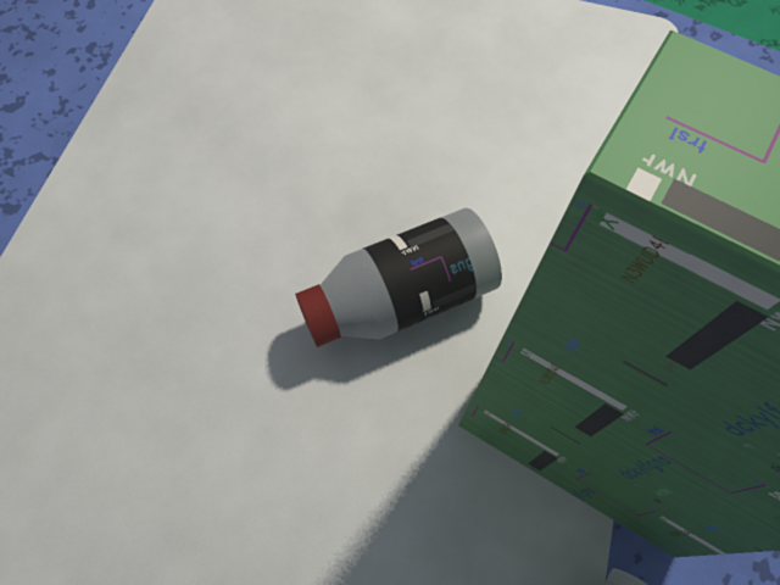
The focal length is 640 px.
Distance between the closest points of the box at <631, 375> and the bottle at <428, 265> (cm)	3 cm
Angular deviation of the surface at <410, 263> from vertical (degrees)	83°
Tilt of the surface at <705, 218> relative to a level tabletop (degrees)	0°
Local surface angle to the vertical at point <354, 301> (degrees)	54°
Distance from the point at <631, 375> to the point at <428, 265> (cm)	15 cm
